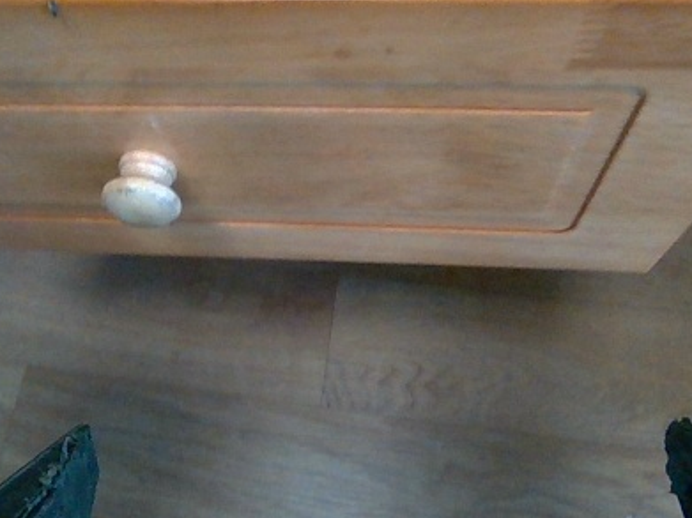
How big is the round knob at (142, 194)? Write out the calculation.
Real size ≈ 2.3 cm
Edges: (142, 151), (142, 225)
Apparent size = 225 - 151 = 74 px
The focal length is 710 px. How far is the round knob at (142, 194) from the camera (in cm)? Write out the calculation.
Distance from the camera = focal length * real size / apparent size = 710 * 2.3 / 74 = 22.1 cm
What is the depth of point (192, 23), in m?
0.171
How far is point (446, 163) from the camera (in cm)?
21.5
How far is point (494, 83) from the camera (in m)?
0.182
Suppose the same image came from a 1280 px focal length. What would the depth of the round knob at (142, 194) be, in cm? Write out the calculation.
Distance from the camera = focal length * real size / apparent size = 1280 * 2.3 / 74 = 39.8 cm
